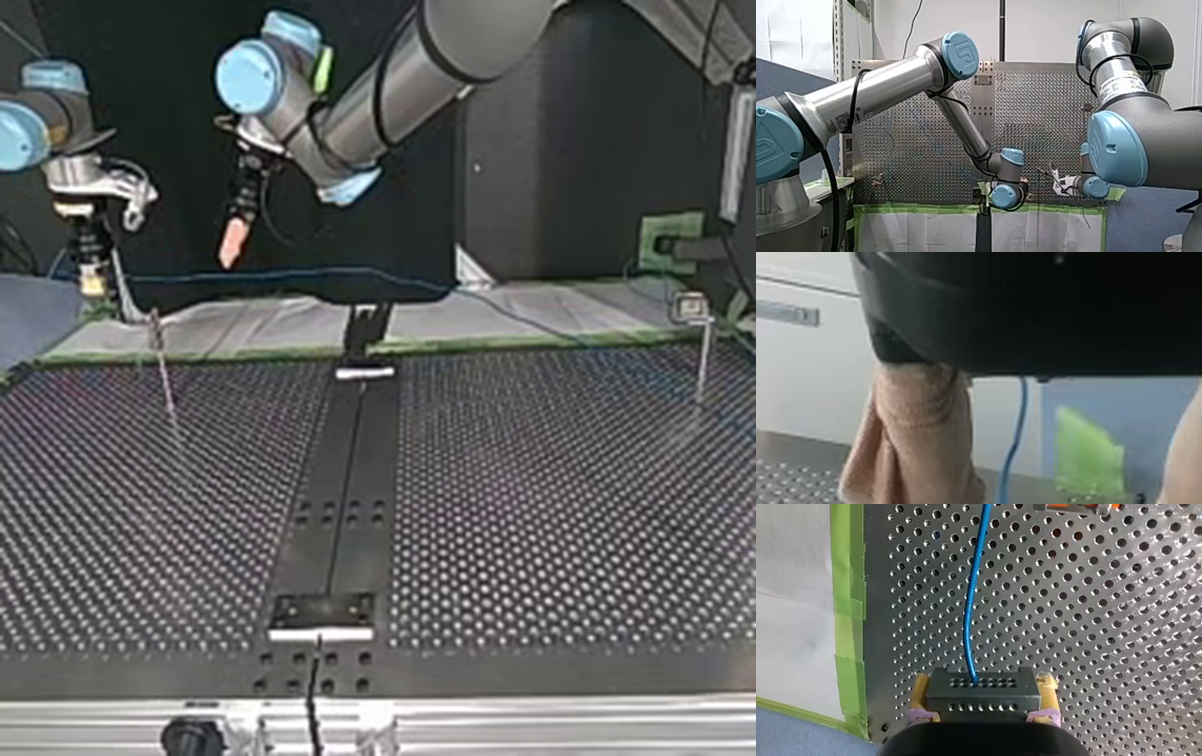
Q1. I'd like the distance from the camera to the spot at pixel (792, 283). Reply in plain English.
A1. The spot at pixel (792, 283) sits about 1.18m away.

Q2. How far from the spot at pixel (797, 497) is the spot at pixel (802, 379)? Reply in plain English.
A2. They're about 0.60m apart.

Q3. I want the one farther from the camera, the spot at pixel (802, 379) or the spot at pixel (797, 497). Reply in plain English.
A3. The spot at pixel (802, 379) sits farther back.

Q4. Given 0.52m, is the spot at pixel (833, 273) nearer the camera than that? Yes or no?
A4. No

